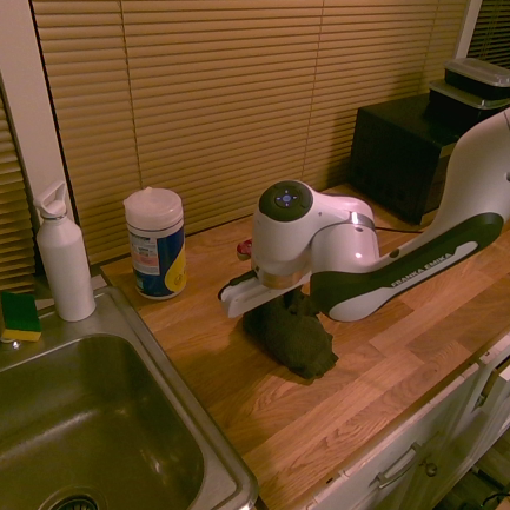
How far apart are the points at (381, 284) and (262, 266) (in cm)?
19.4
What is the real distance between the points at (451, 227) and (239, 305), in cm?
36.6
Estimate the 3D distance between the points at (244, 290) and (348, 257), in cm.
19.8
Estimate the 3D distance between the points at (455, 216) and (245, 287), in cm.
34.1
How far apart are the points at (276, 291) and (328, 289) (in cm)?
20.5
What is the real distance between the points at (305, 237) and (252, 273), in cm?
13.8
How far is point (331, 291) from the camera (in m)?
0.599
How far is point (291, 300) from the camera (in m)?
0.884
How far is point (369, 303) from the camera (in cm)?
60.3
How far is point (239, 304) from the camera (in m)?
0.756
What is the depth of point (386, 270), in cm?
57.6
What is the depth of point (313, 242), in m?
0.665
